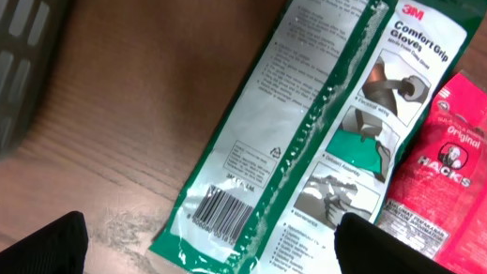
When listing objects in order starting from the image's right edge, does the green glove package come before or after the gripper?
before

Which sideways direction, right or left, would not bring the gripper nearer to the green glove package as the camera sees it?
left

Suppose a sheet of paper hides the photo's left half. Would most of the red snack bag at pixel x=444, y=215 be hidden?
no

